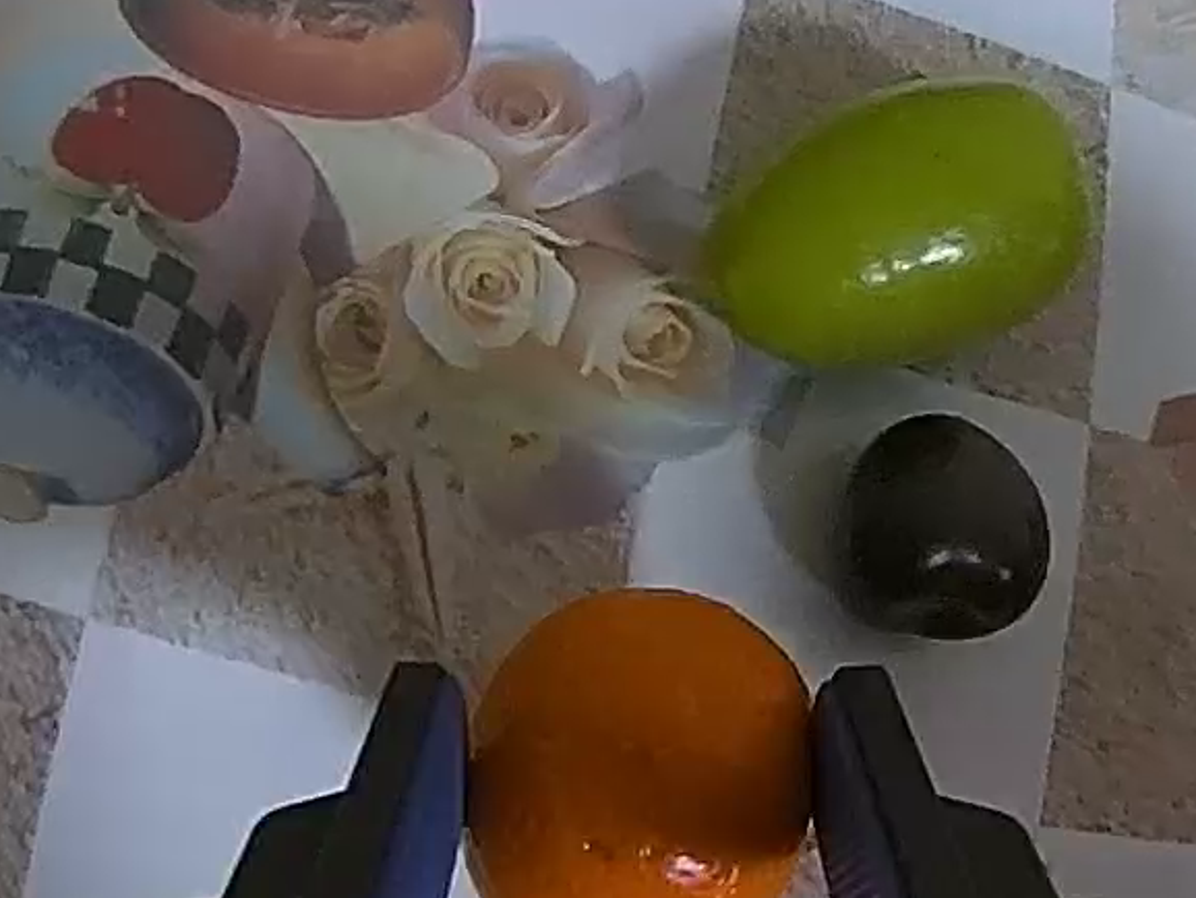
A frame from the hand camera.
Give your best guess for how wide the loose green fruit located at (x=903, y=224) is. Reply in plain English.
Best guess: 0.035 meters.
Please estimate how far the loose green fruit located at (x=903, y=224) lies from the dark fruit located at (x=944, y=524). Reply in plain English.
Around 0.037 meters, point to point.
